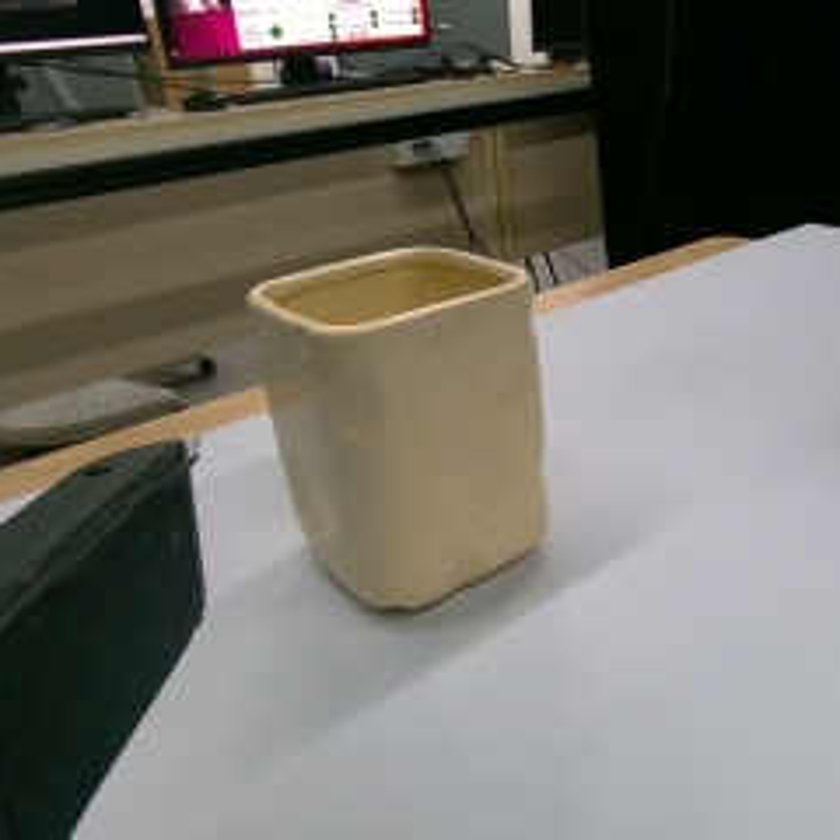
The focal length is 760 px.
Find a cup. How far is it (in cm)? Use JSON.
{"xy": [411, 421], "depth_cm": 23.7}
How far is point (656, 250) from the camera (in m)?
1.65
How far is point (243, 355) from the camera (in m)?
2.26
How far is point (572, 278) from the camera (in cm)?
204.6
